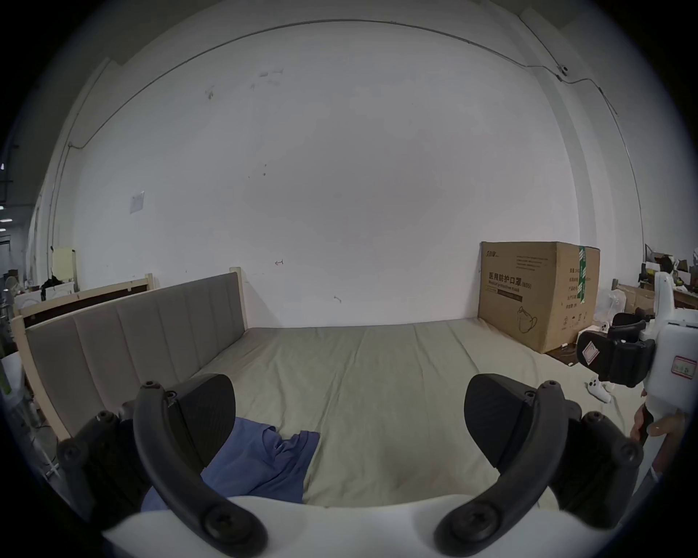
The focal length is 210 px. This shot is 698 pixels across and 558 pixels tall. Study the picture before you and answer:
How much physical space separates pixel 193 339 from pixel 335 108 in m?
1.48

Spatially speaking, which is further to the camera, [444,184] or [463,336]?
[444,184]

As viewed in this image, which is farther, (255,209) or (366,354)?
(255,209)

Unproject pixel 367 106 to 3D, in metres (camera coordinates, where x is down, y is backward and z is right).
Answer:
(-1.108, -1.015, 0.114)

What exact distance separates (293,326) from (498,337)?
1155 millimetres

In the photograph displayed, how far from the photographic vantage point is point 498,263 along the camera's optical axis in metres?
0.99

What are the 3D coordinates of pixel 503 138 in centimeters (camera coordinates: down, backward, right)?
(-104.9, -101.1, 114.3)

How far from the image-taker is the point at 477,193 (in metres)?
1.09

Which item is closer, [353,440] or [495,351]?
[353,440]

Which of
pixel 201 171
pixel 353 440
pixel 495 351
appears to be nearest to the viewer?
pixel 353 440

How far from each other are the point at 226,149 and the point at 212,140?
18.5 cm

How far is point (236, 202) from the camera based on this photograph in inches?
43.01

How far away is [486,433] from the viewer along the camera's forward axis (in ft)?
0.18

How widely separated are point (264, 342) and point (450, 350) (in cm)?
88.8

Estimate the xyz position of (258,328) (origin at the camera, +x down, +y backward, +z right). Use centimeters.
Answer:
(29.9, -116.4, -55.3)

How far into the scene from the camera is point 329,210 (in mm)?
1115

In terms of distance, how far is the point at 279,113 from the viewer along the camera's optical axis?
101.4cm

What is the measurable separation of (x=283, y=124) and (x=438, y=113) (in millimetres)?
1028

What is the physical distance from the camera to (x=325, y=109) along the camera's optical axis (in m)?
1.02

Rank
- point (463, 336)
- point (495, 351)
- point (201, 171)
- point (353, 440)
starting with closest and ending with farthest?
point (353, 440)
point (495, 351)
point (463, 336)
point (201, 171)

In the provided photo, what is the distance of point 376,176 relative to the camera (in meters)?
1.09

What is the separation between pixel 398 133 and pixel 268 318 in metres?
1.40

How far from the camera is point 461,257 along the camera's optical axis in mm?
1162
